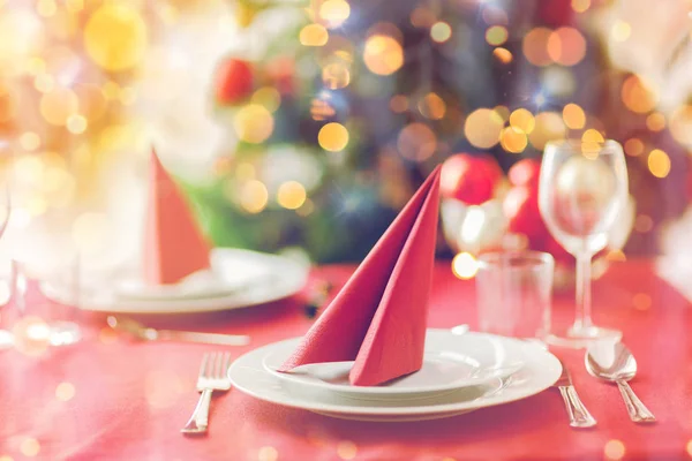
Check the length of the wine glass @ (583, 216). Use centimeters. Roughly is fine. 20 centimetres
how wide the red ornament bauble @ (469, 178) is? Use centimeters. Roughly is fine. 8 centimetres
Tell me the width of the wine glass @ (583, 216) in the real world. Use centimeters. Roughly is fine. 8 centimetres
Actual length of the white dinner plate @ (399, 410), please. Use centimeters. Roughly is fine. 25 centimetres
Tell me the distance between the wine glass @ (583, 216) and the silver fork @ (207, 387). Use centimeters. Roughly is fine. 44 centimetres
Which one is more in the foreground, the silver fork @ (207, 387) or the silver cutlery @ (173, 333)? The silver fork
